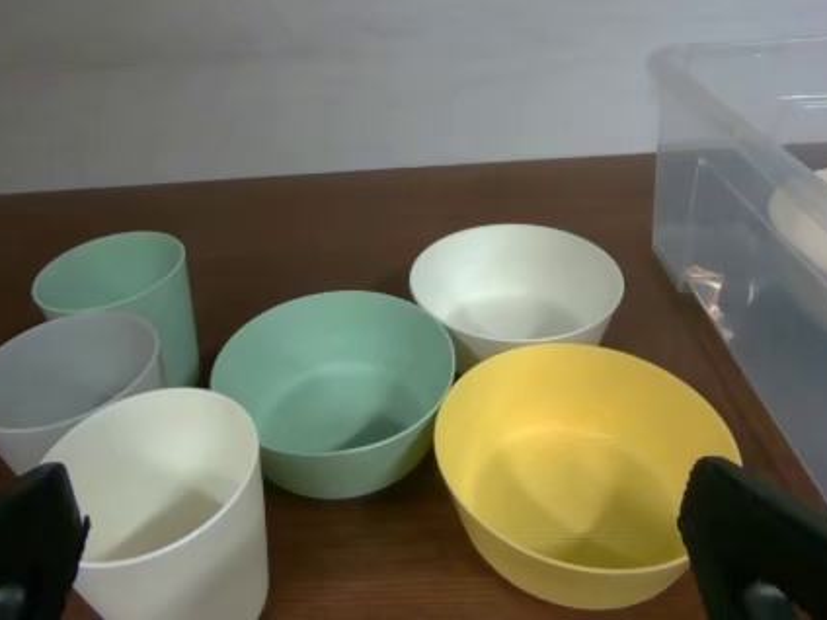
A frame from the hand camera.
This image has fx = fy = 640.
- distance from fingertips to the white bowl near (517, 285), in cm? No need to be exact. Reply in plain English.
- Distance from the fingertips to the white bowl near (517, 285): 33 cm.
- From the tips of the fingers, how far is it to the white cup near (80, 363), in cm? No need to be exact. Reply in plain English.
- The gap from the gripper tips to the white cup near (80, 363) is around 25 cm.
- Would the yellow bowl near (574, 433) remain out ahead of the end effector after it moves 40 cm forward? Return a boolean.
- false
- So is the yellow bowl near (574, 433) left of the fingers, or right of them? Reply in plain English.
- The lateral correction needed for the yellow bowl near (574, 433) is to the right.
